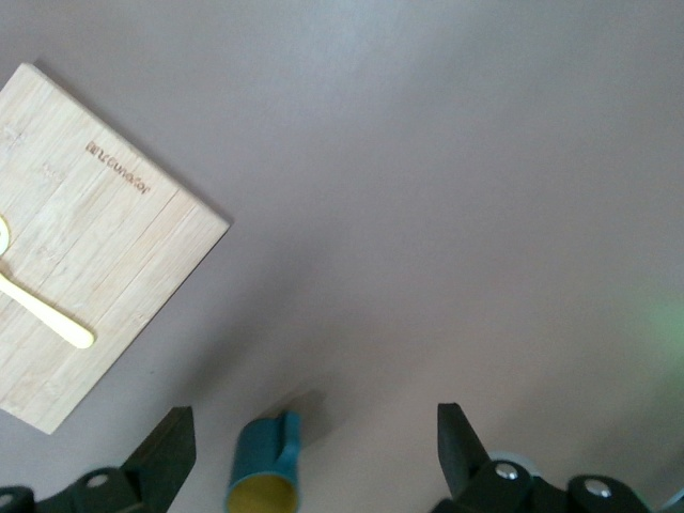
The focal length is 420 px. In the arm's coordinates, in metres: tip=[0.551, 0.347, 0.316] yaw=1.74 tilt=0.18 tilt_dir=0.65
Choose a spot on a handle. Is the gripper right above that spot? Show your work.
Handle: pixel (67, 328)
Spot straight below the gripper: (308, 235)
Error right in the picture ~ -0.264 m
Error up in the picture ~ -0.088 m
Picture right, in the arm's axes = (cos(yaw), sin(yaw)) = (cos(1.74), sin(1.74)) = (-0.168, 0.986)
Picture up, in the arm's axes = (-sin(yaw), cos(yaw)) = (-0.986, -0.168)
Move = error right * picture right + error up * picture up = -0.264 * (-0.168, 0.986) + (-0.088) * (-0.986, -0.168) = (0.131, -0.246) m
New position = tip + move = (0.551, 0.347) + (0.131, -0.246) = (0.682, 0.101) m
Length of the move = sqrt(0.131**2 + (-0.246)**2) = 0.279 m
Lined up (within 0.02 m)? 0.279 >= 0.02, so no
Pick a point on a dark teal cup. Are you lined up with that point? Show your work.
Dark teal cup: pixel (264, 486)
Spot straight below the gripper: (308, 235)
Error right in the picture ~ -0.058 m
Error up in the picture ~ -0.255 m
Picture right, in the arm's axes = (cos(yaw), sin(yaw)) = (cos(1.74), sin(1.74)) = (-0.168, 0.986)
Picture up, in the arm's axes = (-sin(yaw), cos(yaw)) = (-0.986, -0.168)
Move = error right * picture right + error up * picture up = -0.058 * (-0.168, 0.986) + (-0.255) * (-0.986, -0.168) = (0.261, -0.014) m
New position = tip + move = (0.551, 0.347) + (0.261, -0.014) = (0.812, 0.333) m
Length of the move = sqrt(0.261**2 + (-0.014)**2) = 0.261 m
Lined up (within 0.02 m)? 0.261 >= 0.02, so no
